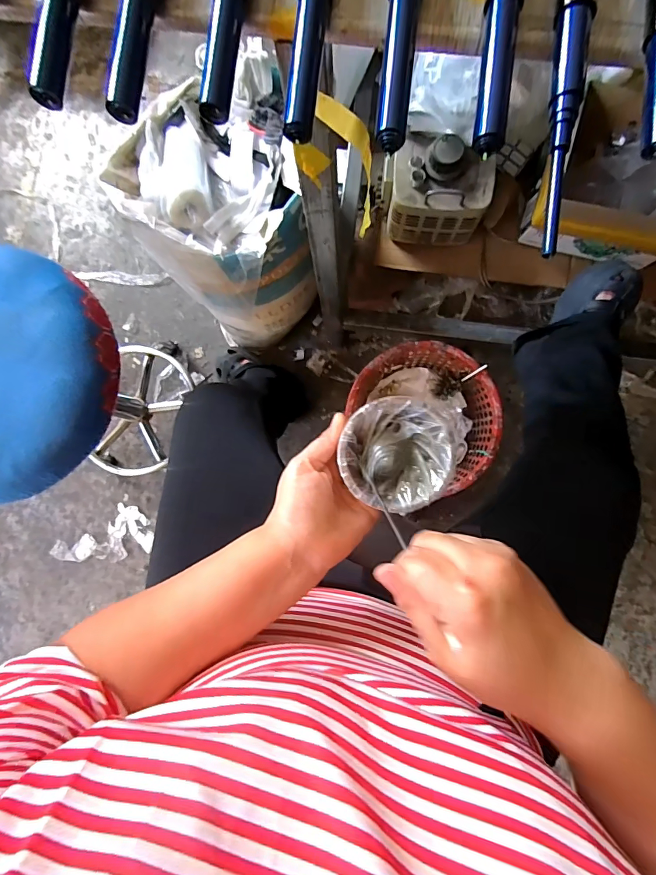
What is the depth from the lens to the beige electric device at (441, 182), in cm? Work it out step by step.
Edge pixels: (442, 133), (442, 246)
Actual size across the line of sight: about 22.4 cm
Apparent size = 246 - 133 = 113 px
Focal length: about 410 px
Depth = focal length * actual size / apparent size = 410 * 22.4 / 113 = 81.3 cm
